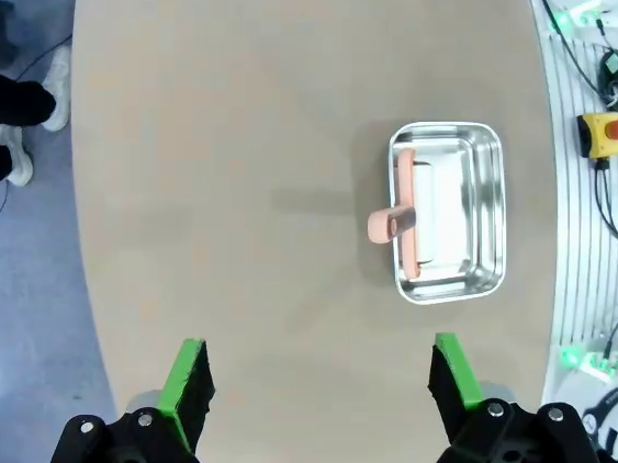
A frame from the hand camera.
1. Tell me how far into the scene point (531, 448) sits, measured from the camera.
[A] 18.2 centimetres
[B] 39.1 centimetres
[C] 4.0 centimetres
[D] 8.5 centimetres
[D]
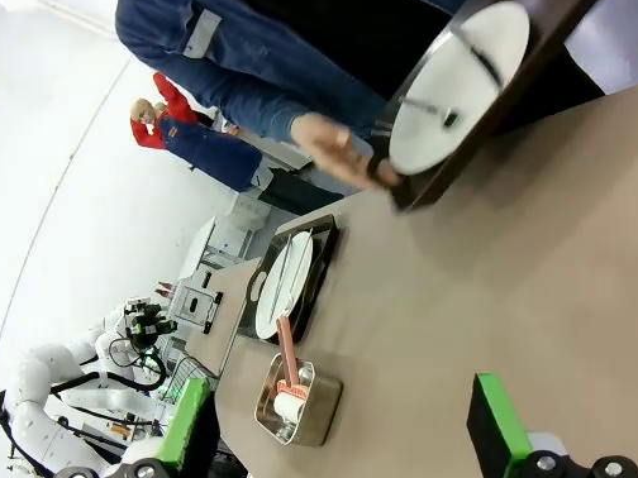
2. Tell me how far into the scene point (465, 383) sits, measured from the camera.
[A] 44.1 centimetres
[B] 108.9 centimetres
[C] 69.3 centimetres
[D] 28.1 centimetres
[A]
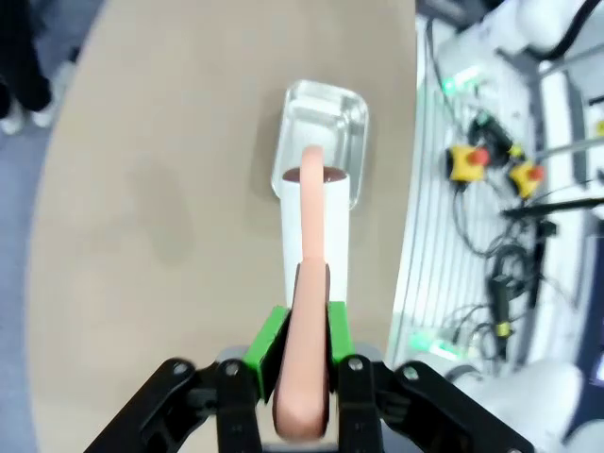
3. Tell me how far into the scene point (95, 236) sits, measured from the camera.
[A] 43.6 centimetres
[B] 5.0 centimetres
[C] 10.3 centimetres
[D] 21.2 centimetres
[A]
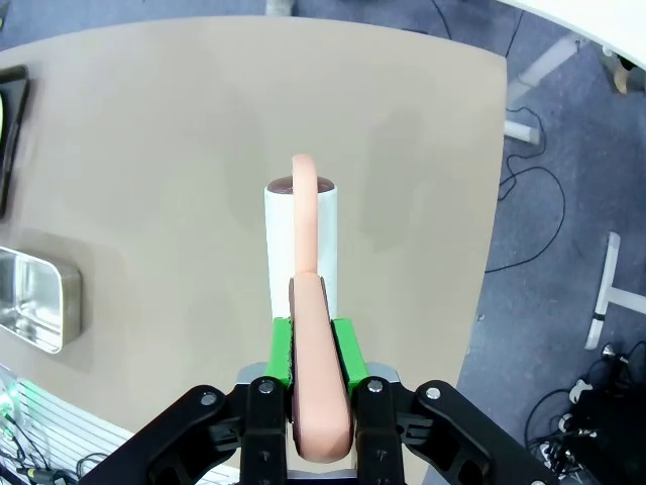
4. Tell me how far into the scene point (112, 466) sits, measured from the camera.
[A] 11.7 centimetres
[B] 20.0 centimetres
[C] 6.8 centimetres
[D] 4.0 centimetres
[C]
